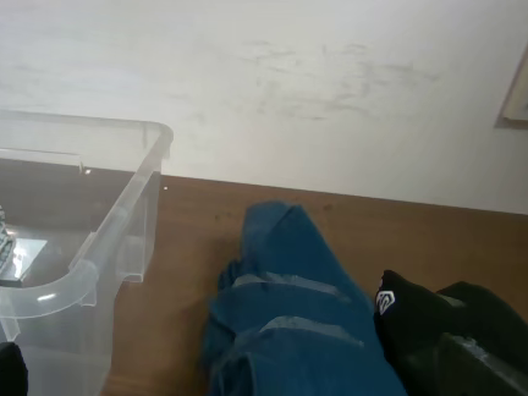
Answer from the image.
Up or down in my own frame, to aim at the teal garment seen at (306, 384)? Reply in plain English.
Down, as the camera sees it.
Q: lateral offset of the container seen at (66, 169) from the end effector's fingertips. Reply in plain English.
6.3 inches left to line up with the container.
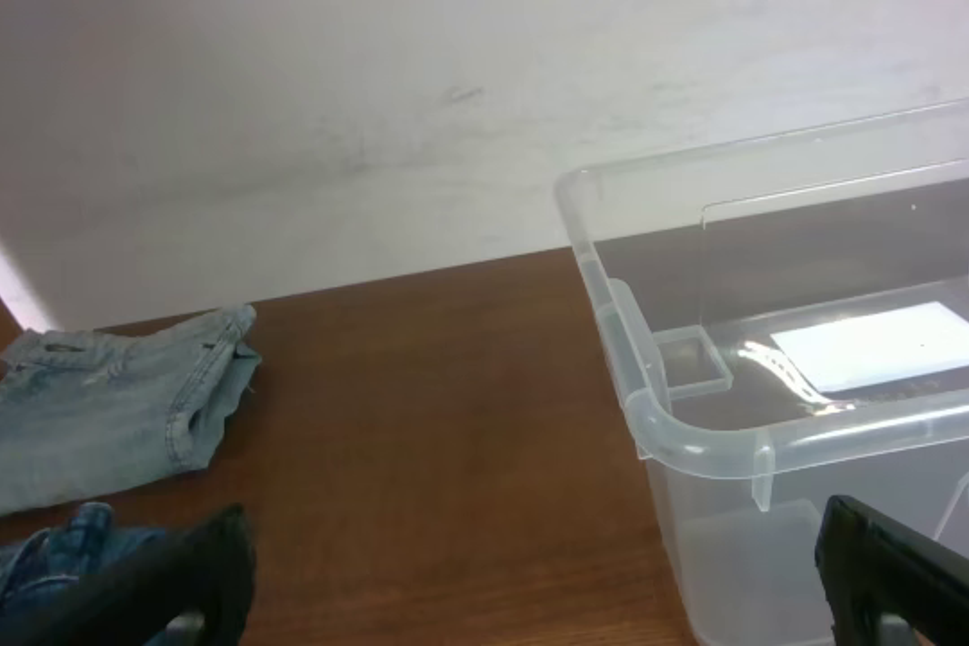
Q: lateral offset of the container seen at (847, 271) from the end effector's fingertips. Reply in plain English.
9.0 inches right to line up with the container.
